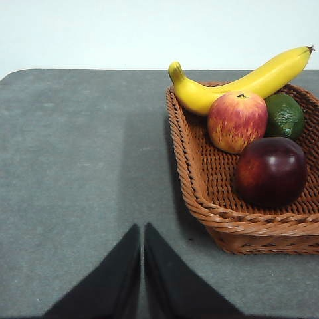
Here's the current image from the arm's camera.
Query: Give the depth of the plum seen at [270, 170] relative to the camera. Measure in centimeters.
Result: 26.4
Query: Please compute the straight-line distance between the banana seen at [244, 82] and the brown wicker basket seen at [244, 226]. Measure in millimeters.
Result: 256
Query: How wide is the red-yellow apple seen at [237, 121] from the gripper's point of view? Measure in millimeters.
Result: 68
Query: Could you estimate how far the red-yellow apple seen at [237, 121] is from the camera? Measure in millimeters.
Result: 340
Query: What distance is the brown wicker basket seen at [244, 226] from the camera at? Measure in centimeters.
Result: 20.5
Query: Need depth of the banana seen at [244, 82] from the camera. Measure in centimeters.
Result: 40.3
